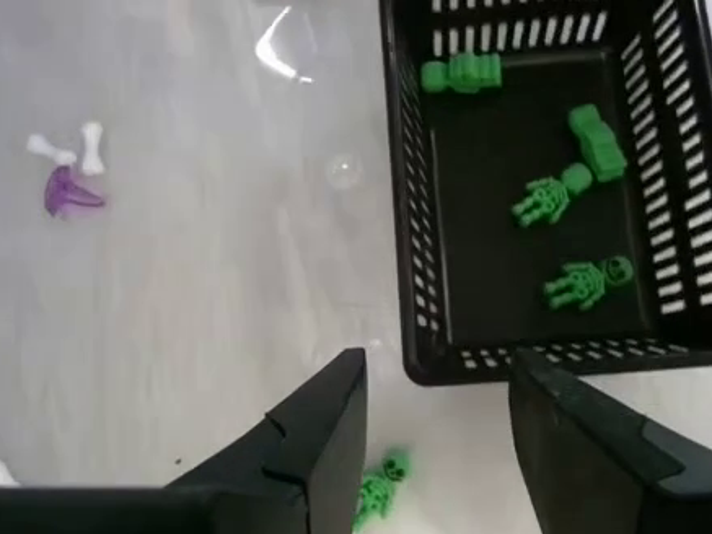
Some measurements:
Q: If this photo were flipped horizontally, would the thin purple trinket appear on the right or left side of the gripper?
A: right
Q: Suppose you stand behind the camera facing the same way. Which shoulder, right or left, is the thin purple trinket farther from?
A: right
